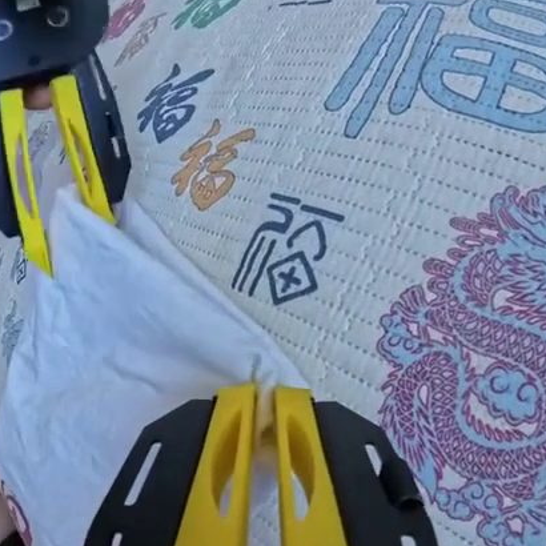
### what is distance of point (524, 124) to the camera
0.182 m.

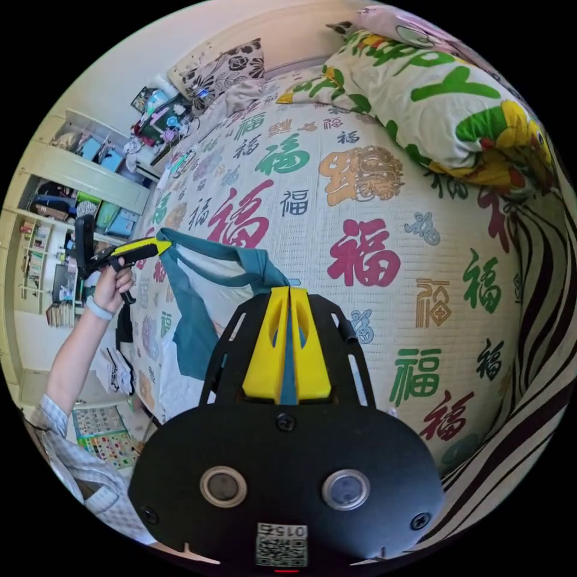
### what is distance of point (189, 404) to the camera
0.430 m.

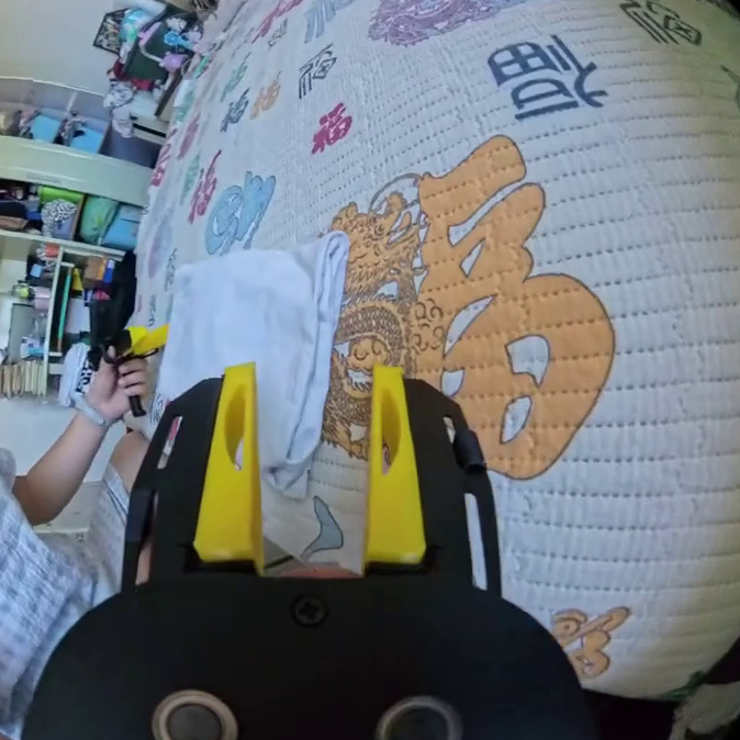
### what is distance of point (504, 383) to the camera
0.141 m.

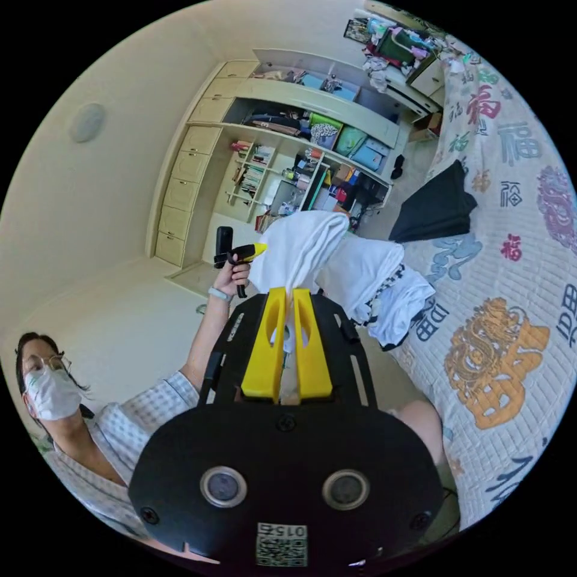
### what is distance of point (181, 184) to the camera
1.917 m.

